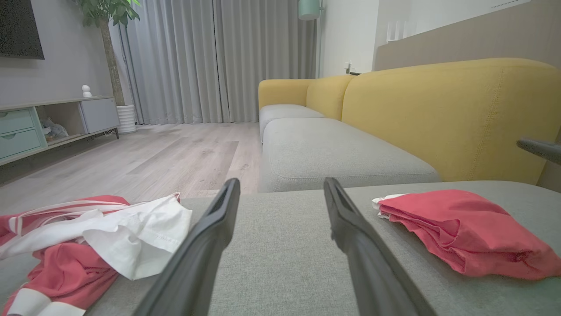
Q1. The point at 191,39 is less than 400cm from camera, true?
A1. yes

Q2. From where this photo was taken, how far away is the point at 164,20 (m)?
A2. 3.07m

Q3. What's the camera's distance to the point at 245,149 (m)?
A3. 2.08m

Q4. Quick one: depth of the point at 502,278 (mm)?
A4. 226mm

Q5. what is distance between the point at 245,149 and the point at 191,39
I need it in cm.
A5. 232cm

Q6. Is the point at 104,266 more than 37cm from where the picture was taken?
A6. no

